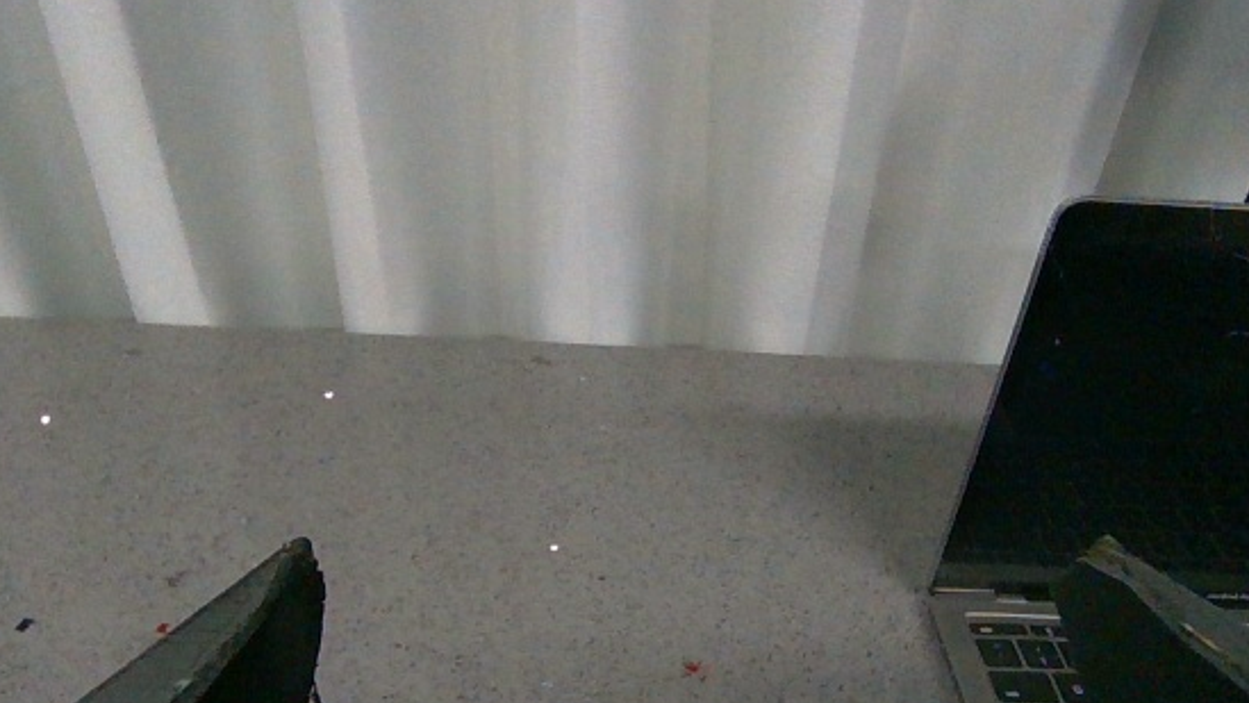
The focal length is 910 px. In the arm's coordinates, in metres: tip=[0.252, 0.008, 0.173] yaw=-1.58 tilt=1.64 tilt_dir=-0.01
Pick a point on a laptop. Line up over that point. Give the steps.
Laptop: pixel (1165, 412)
Going straight down, the gripper lands: below the picture
Error right in the picture ≈ 0.222 m
Error up in the picture ≈ 0.242 m
Picture right, in the arm's axes = (cos(yaw), sin(yaw)) = (cos(-1.58), sin(-1.58)) = (-0.009, -1.000)
Picture up, in the arm's axes = (-sin(yaw), cos(yaw)) = (1.000, -0.009)
Move = error right · picture right + error up · picture up = 0.222 · (-0.009, -1.000) + 0.242 · (1.000, -0.009) = (0.240, -0.224) m
Goal = tip + move = (0.252, 0.008) + (0.240, -0.224) = (0.492, -0.216) m
Distance to move = √(0.240² + (-0.224)²) = 0.328 m
Lined up before the move (within 0.02 m)? 0.328 ≥ 0.02, so no
